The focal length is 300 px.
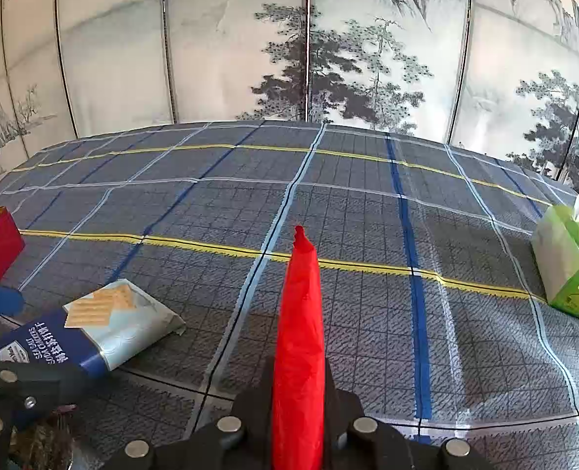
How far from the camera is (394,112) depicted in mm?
876

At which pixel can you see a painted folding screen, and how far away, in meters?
(350, 46), 0.762 meters

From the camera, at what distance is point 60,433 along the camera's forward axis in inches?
3.74

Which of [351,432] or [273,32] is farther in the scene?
[273,32]

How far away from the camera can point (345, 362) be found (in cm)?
14.0

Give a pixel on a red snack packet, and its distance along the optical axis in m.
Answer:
(301, 320), 0.096 m

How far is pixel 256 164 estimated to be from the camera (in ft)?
1.125

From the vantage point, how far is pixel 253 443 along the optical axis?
0.067 meters

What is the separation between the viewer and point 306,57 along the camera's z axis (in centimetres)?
79.8

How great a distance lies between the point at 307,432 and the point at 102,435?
111 mm

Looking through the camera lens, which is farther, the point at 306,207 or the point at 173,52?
the point at 173,52

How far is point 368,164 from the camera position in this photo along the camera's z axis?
0.351 meters

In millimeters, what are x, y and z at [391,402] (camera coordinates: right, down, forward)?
(48, 77, 120)

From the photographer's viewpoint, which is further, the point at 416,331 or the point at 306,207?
the point at 306,207

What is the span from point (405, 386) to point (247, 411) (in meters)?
0.088

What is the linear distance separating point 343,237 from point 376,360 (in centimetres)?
10.6

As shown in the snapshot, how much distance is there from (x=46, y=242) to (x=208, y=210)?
178 millimetres

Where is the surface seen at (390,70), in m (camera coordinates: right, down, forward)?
(0.301, -0.521, 0.795)

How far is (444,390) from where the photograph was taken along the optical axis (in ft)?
0.401
